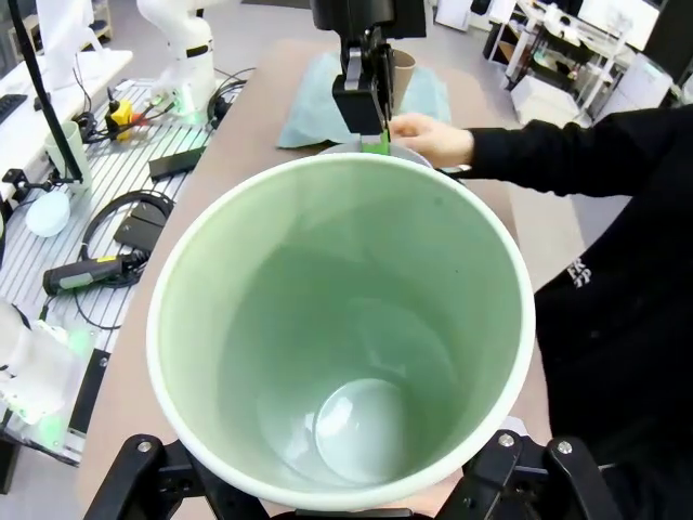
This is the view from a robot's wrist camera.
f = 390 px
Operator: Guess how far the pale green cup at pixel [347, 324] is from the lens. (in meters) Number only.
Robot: 0.162
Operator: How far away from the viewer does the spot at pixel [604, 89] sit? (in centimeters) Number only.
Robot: 261.6
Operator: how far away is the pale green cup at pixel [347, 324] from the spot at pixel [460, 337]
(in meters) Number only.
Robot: 0.050
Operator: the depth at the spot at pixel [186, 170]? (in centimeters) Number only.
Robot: 83.6
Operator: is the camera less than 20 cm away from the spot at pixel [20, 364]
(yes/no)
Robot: no
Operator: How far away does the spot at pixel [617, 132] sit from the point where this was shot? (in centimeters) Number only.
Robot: 42.6
